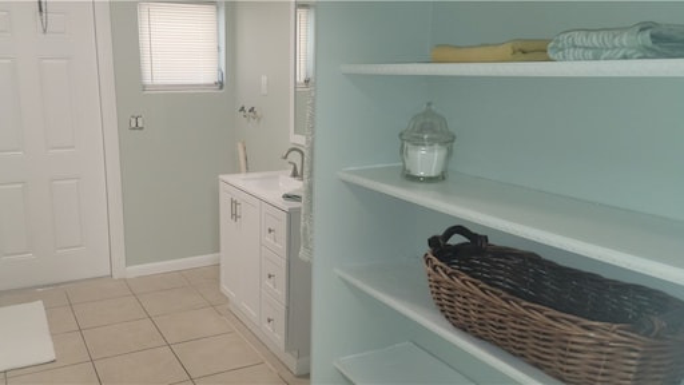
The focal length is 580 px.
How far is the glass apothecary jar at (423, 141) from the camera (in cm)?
162.5
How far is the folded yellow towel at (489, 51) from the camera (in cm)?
126.4
